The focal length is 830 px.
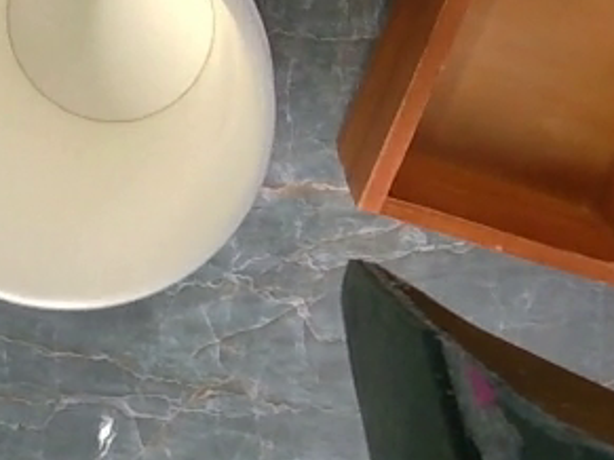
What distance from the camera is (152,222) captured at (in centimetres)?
19.3

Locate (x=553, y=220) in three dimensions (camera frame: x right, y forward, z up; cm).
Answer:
(7.5, 27.1, 0.4)

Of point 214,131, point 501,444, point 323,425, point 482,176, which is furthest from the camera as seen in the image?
point 323,425

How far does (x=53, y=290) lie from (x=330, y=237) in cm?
13.5

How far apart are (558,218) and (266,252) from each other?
95 mm

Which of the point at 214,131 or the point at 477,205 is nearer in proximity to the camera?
the point at 214,131

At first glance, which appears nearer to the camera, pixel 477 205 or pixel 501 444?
pixel 501 444

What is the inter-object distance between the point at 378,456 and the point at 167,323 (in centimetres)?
18.4

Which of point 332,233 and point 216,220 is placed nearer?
point 216,220

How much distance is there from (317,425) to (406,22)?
16.6 cm

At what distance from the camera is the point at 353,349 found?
0.497ft

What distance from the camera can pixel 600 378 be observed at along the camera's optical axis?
0.335 meters

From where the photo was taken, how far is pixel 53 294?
17.7 centimetres

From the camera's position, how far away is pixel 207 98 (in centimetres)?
22.3

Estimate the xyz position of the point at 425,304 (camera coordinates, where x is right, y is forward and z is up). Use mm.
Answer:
(17, 125, -11)

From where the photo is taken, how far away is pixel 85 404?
0.321 meters

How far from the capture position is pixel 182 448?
0.335 m

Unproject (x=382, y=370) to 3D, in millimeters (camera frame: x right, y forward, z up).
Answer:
(11, 130, -21)

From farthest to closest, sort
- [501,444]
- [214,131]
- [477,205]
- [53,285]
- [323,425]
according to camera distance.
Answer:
[323,425] > [477,205] > [214,131] > [53,285] > [501,444]

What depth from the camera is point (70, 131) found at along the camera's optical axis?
237 millimetres

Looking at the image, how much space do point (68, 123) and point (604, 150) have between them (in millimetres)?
174

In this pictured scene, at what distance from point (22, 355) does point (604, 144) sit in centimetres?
22.0

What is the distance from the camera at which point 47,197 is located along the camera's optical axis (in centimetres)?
20.4
